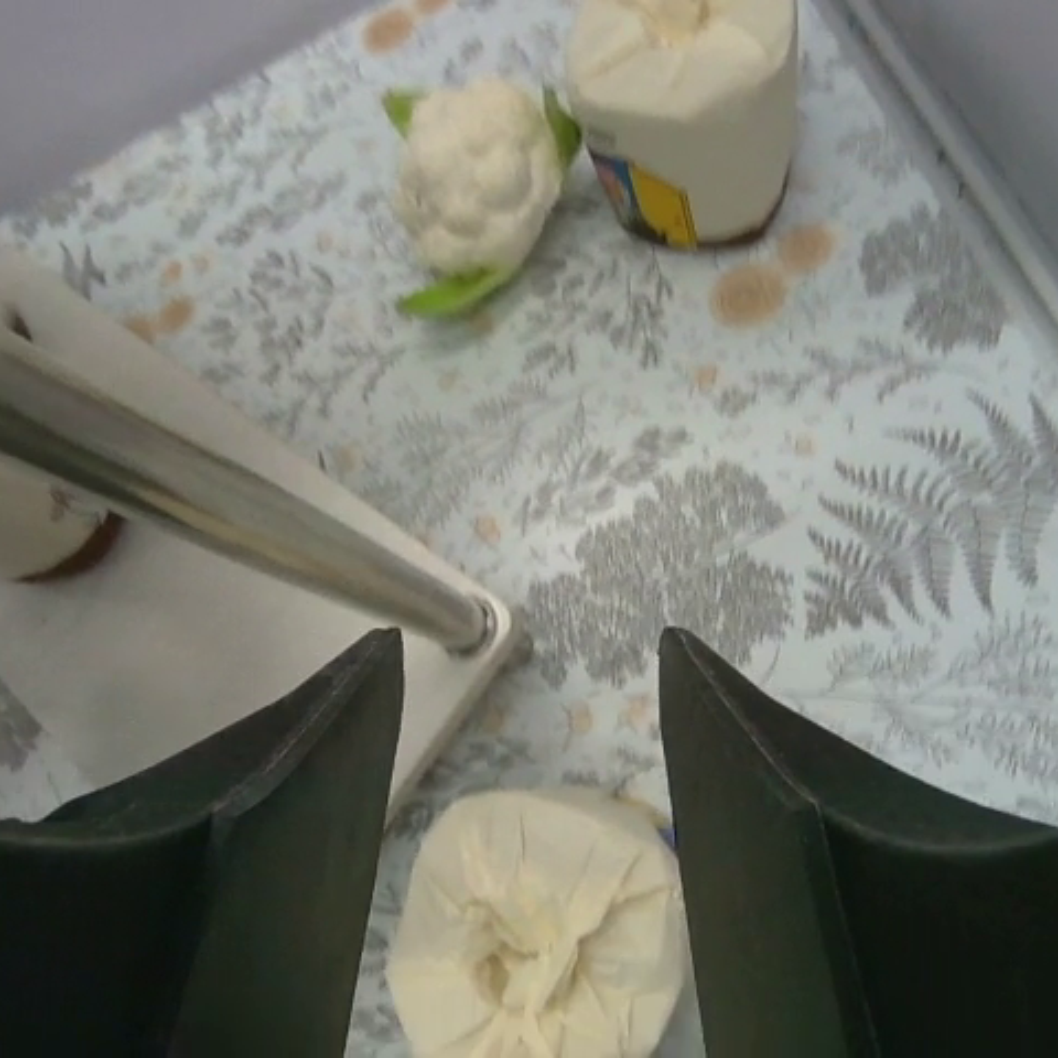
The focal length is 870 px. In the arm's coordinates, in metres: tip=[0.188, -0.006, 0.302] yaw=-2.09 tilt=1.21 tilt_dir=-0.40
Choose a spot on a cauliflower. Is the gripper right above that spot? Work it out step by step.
Cauliflower: pixel (474, 186)
Going straight down, the gripper lands at: (723, 763)
Gap right in the image ≈ -0.102 m
Gap up in the image ≈ 0.295 m
Image right, in the arm's axes = (cos(yaw), sin(yaw)) = (cos(-2.09), sin(-2.09)) = (-0.496, -0.868)
Image up, in the arm's axes = (-sin(yaw), cos(yaw)) = (0.868, -0.496)
Move = gap right × image right + gap up × image up = -0.102 × (-0.496, -0.868) + 0.295 × (0.868, -0.496) = (0.307, -0.058) m
Target = tip + move = (0.188, -0.006) + (0.307, -0.058) = (0.495, -0.064) m
Distance to move = √(0.307² + (-0.058)²) = 0.312 m
Lined up (within 0.02 m)? 0.312 ≥ 0.02, so no
